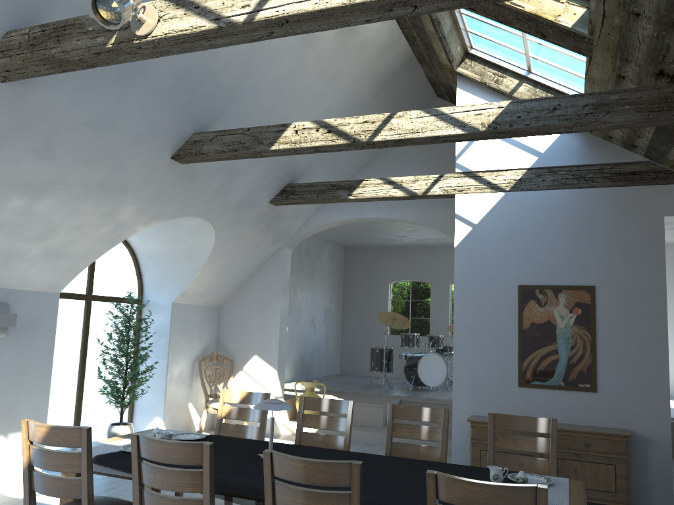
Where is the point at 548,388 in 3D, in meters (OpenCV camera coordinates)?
(2.13, 1.37, 5.86)

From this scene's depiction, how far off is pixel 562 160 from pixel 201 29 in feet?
14.2

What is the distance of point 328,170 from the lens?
772 centimetres

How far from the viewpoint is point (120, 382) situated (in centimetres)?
762

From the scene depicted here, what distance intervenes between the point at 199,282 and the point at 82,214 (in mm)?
2621

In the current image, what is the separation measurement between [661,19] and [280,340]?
248 inches

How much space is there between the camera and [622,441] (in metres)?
5.29

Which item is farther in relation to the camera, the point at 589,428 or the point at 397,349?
the point at 397,349

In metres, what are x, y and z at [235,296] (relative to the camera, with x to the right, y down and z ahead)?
(-1.54, 0.66, 8.81)

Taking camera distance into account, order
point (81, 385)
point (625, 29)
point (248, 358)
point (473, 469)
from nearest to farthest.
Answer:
point (473, 469) < point (625, 29) < point (81, 385) < point (248, 358)

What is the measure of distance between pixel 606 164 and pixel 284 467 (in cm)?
491

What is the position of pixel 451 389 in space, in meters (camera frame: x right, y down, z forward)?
(2.12, 2.55, 10.82)

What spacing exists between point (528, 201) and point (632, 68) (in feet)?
6.82

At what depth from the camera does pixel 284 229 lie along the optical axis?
27.0ft

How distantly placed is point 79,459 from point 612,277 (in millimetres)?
4992

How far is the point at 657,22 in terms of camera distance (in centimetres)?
357

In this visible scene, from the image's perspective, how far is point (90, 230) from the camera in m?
5.61

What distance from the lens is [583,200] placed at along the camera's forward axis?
5989mm

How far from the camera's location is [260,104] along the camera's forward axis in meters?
5.78

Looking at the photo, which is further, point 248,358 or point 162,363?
point 248,358

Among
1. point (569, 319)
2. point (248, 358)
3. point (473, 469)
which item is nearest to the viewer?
point (473, 469)

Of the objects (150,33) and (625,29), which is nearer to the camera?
(150,33)

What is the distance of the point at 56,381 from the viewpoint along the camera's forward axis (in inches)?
262
